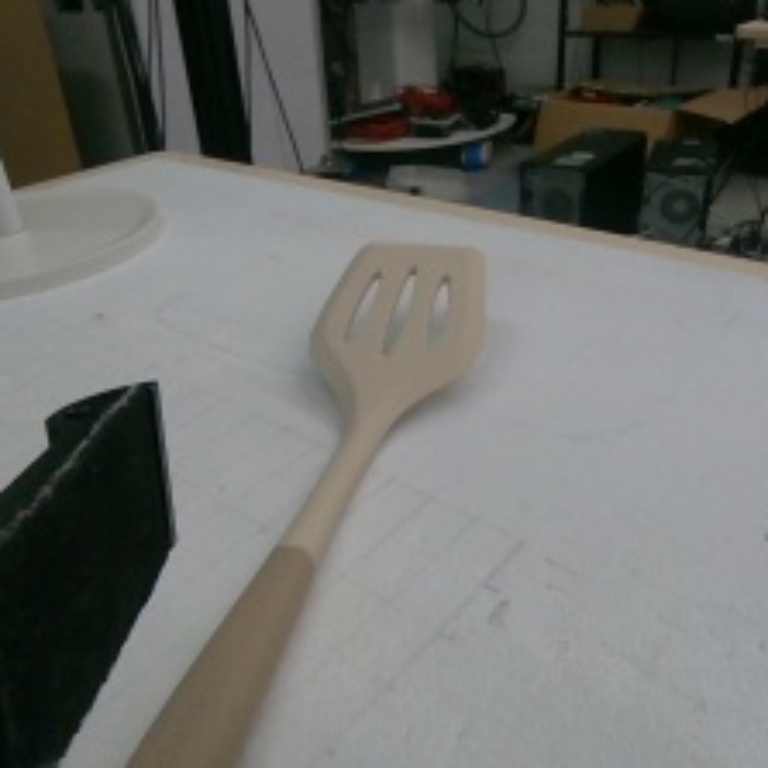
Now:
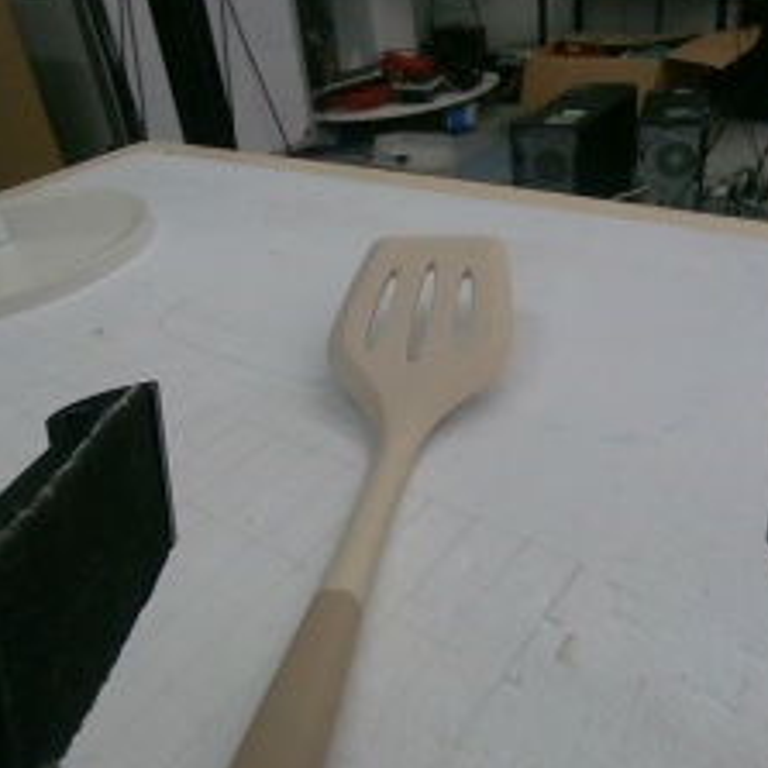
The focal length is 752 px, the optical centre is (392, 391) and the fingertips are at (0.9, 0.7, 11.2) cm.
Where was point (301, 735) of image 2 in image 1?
[242, 671]
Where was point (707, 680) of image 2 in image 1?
[624, 645]
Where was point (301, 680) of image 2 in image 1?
[249, 623]
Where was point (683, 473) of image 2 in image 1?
[630, 469]
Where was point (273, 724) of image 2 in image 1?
[216, 662]
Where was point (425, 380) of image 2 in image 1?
[397, 372]
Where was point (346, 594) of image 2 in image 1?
[302, 551]
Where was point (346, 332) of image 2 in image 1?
[327, 326]
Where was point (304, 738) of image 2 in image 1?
[245, 674]
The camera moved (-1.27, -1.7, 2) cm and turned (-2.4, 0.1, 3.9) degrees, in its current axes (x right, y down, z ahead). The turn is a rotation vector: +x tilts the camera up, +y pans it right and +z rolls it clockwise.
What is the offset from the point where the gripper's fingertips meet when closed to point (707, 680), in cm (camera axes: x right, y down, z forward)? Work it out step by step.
Match in image 1: (624, 645)
Lens distortion: small
Without the rotation = (624, 645) rotated by (2.4, -0.1, -3.9) degrees = (635, 594)
Disparity in y = 594 − 680 = -86 px
Pixels from centre = 594 − 391 = 203 px
Depth = (focal length × move down − pixels from centre × move ahead) ÷ disparity = (752 × (-1.7) − 203 × 2) ÷ (-86) = (-1278.4 − 406) ÷ (-86) = -1684.4 ÷ (-86) = 19.6 cm
Right of the camera = (x − centre x) × depth ÷ focal length = (707 − 392) × 19.6 ÷ 752 = 8.2 cm
Down from the camera = (y − centre y) × depth ÷ focal length = (680 − 391) × 19.6 ÷ 752 = 7.5 cm
Offset = (right, down, depth) − fingertips = (8.2, 7.5, 19.6) − (0.9, 0.7, 11.2) = (7.3, 6.8, 8.4) cm
Is that point where the fingertips would close? no
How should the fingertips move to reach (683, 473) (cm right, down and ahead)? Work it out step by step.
Match in image 1: (630, 469)
Lens distortion: small
Without the rotation = (630, 469) rotated by (2.4, -0.1, -3.9) degrees = (632, 421)
Disparity in y = 421 − 473 = -52 px
Pixels from centre = 421 − 391 = 30 px
Depth = (focal length × move down − pixels from centre × move ahead) ÷ disparity = (752 × (-1.7) − 30 × 2) ÷ (-52) = (-1278.4 − 60) ÷ (-52) = -1338.4 ÷ (-52) = 25.7 cm
Right of the camera = (x − centre x) × depth ÷ focal length = (683 − 392) × 25.7 ÷ 752 = 9.9 cm
Down from the camera = (y − centre y) × depth ÷ focal length = (473 − 391) × 25.7 ÷ 752 = 2.8 cm
Offset = (right, down, depth) − fingertips = (9.9, 2.8, 25.7) − (0.9, 0.7, 11.2) = (9.0, 2.1, 14.5) cm
Is that point where the fingertips would close? no
